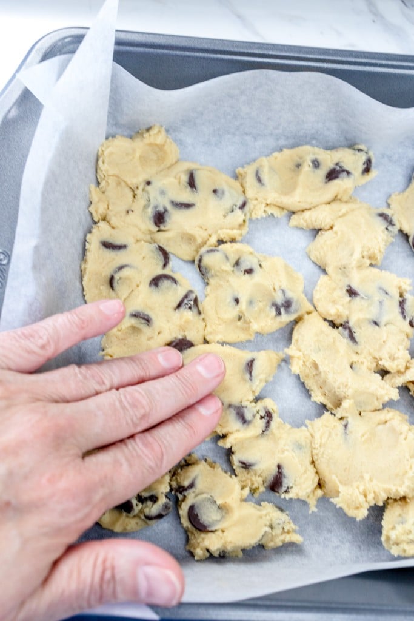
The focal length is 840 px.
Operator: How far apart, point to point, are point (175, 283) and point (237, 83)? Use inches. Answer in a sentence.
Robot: The Euclidean distance from point (175, 283) to point (237, 83) measures 4.1 inches.
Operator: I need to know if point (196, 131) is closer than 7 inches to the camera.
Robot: no
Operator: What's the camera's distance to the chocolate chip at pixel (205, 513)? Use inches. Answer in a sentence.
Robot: Along the camera's viewing axis, the chocolate chip at pixel (205, 513) is 14.3 inches out.
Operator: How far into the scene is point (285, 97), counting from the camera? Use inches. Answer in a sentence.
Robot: The photo places point (285, 97) at a depth of 16.5 inches.
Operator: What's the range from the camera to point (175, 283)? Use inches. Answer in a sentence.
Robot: The distance between the lens and point (175, 283) is 15.8 inches.
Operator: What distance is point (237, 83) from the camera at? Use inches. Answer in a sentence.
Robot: By my estimate, point (237, 83) is 16.2 inches from the camera.
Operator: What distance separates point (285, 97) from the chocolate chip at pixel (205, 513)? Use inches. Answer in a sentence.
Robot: Point (285, 97) and the chocolate chip at pixel (205, 513) are 8.1 inches apart.
